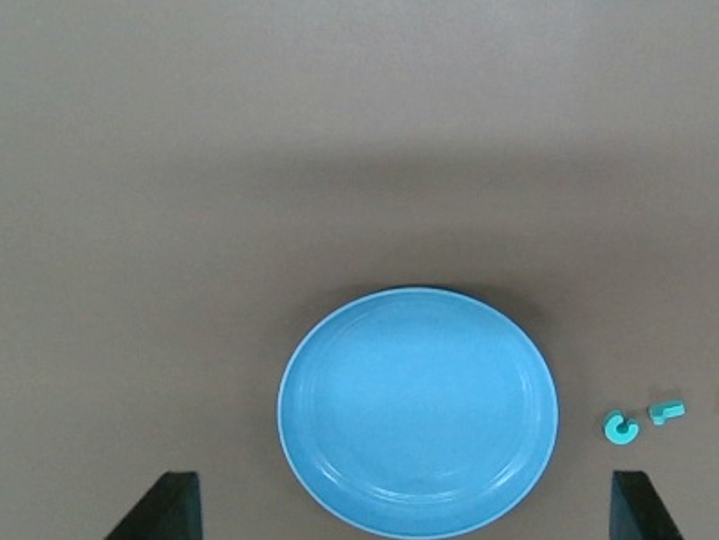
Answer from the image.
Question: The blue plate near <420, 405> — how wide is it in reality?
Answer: 7.7 inches

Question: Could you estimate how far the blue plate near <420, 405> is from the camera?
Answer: 20.2 inches

